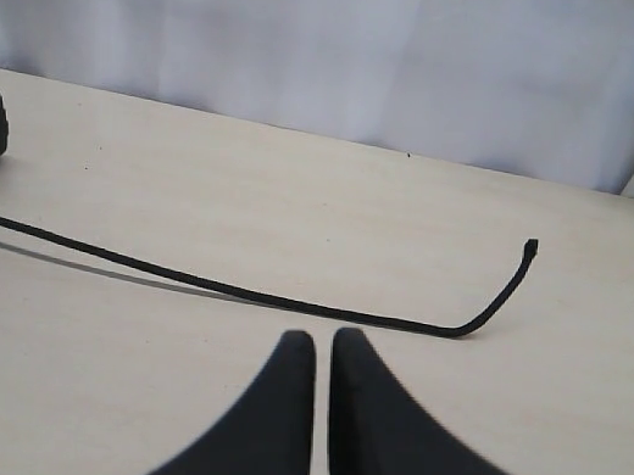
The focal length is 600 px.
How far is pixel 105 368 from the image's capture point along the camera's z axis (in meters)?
0.36

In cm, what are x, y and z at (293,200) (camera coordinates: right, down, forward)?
(-2.3, -3.5, 57.0)

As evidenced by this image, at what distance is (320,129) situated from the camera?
71.3 cm

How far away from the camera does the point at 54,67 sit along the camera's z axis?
2.242ft

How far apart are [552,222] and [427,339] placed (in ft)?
0.94

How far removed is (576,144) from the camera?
722 millimetres

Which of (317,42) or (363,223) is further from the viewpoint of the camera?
(317,42)

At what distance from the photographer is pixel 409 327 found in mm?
445

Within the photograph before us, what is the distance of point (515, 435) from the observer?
383mm

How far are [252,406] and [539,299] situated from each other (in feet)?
1.56

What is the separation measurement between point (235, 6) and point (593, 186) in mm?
479

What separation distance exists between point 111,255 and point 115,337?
0.07 metres

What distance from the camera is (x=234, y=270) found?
1.511 feet

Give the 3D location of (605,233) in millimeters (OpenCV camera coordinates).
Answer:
(310, -5, 659)

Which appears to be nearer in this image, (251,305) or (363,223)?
(251,305)

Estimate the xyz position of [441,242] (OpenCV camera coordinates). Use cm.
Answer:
(11.7, 0.5, 56.4)

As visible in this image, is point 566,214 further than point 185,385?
Yes

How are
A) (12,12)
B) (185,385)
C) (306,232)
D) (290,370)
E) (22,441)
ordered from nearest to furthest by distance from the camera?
(290,370)
(22,441)
(185,385)
(306,232)
(12,12)

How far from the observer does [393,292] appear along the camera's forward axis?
48.2cm

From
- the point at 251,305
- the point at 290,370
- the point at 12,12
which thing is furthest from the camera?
the point at 12,12

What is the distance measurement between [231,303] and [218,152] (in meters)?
0.24

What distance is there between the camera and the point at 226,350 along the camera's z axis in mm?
390

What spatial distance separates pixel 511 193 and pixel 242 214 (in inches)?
13.18
